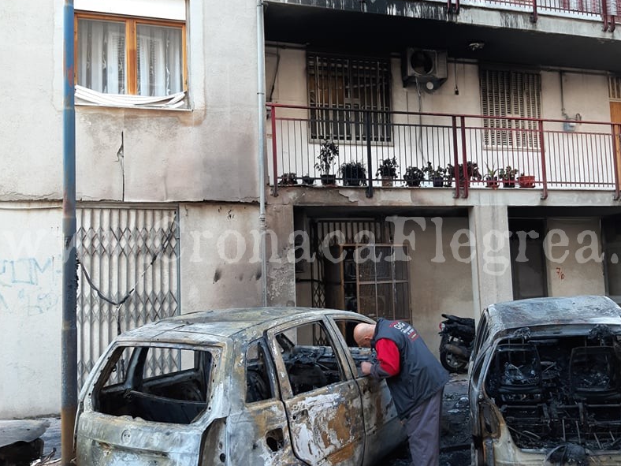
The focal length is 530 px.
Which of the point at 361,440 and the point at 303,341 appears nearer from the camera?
the point at 361,440

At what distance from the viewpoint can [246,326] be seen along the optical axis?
3.65 meters

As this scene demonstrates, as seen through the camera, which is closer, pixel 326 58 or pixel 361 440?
pixel 361 440

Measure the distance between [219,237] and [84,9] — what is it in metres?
3.68

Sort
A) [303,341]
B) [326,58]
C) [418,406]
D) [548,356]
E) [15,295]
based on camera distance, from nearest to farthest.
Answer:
[418,406], [548,356], [15,295], [303,341], [326,58]

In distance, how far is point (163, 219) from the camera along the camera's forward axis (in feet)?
24.9

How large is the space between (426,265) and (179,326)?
7022mm

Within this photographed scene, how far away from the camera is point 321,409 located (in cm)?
380

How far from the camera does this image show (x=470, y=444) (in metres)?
5.07

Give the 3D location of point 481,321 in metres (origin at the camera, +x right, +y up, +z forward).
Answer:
(1.86, -0.96, 5.68)

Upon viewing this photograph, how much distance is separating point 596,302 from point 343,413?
2.65 meters

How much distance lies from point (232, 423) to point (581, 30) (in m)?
9.56

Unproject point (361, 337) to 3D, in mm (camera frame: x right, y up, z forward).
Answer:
(417, -860, 4325)

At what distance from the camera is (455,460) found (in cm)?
504

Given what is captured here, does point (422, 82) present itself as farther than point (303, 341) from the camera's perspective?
Yes

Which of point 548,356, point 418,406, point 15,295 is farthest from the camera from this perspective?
point 15,295

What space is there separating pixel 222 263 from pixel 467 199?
13.6ft

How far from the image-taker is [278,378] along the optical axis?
3579mm

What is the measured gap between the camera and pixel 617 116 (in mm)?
11241

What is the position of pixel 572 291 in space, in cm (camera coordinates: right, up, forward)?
(542, -121, 1077)

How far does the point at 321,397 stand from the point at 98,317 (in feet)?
14.7

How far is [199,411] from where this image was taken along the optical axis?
381 centimetres

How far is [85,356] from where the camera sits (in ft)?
23.5
